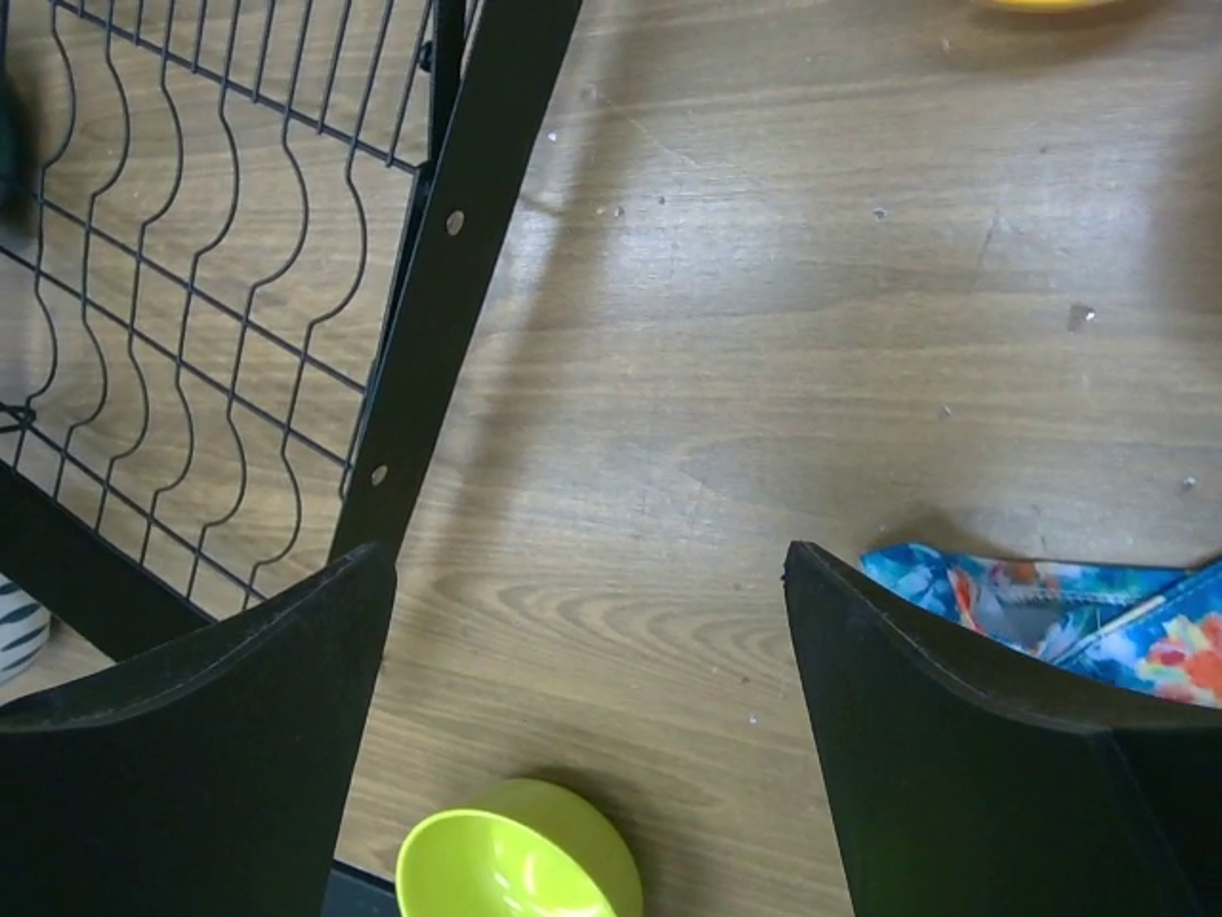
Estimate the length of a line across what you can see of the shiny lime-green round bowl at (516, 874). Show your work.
Physical span: about 9.7 cm
Edges: (401, 848), (627, 848)
Span in pixels = 627 - 401 = 226 px
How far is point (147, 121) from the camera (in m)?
0.352
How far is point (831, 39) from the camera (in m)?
0.232
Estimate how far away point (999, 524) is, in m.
0.244
